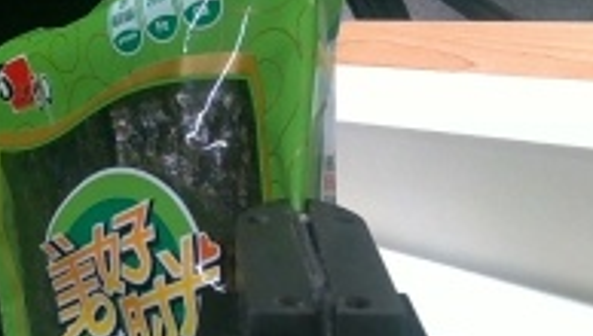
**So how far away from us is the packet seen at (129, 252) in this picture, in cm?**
14.0 centimetres, roughly.

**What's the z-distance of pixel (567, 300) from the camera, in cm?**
Estimated at 26.8 centimetres.

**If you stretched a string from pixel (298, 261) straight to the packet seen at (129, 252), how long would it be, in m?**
Somewhere around 0.062 metres.

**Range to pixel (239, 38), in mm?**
I'd say 123 millimetres.

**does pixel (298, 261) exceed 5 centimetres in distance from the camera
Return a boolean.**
True

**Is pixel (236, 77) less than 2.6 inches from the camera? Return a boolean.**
False

